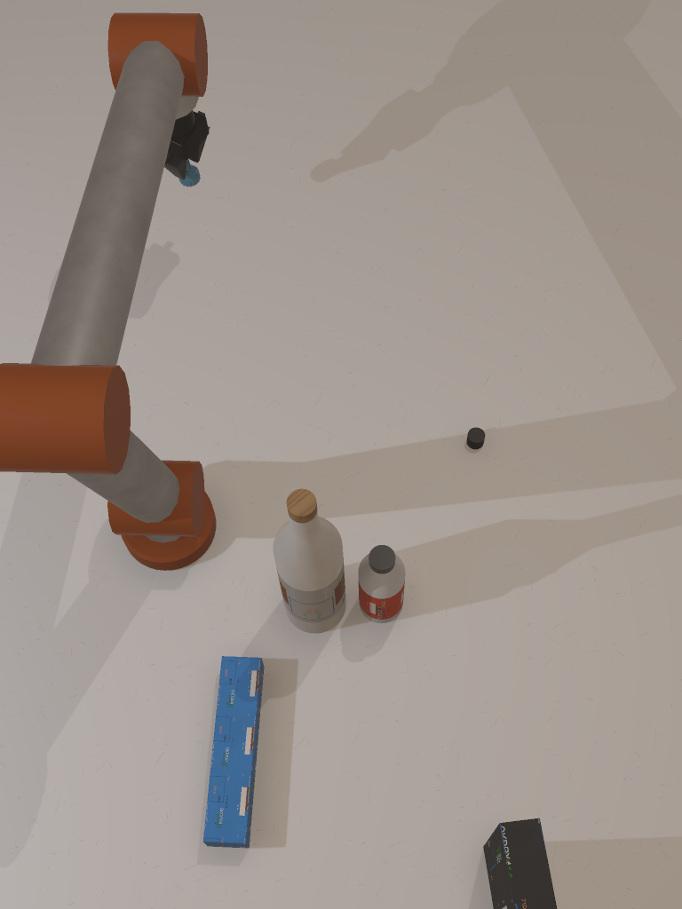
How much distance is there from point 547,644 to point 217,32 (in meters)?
1.16

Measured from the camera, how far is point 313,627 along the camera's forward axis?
1.29 metres

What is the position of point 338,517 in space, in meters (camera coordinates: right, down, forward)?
(-0.003, 0.081, 1.381)

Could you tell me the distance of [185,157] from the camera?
1362mm

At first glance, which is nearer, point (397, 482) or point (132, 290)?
point (132, 290)

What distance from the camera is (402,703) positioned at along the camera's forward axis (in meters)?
1.27

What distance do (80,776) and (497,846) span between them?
490 mm

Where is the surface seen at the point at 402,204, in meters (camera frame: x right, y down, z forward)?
(0.093, -0.379, 1.616)

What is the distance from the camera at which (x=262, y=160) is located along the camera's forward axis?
1.66 m

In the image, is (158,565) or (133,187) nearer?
(133,187)

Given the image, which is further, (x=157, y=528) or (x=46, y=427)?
(x=157, y=528)

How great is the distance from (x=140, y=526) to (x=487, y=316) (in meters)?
0.58

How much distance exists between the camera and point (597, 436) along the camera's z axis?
1426mm

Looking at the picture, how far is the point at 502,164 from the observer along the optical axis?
5.406ft

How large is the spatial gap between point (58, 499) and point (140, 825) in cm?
43.4

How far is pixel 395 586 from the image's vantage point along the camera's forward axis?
4.003 ft

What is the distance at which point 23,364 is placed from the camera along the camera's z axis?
89.6 cm

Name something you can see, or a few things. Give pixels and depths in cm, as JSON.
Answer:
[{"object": "bolt", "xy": [191, 176], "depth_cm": 144.0}, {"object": "cap", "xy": [475, 438], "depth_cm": 140.7}]
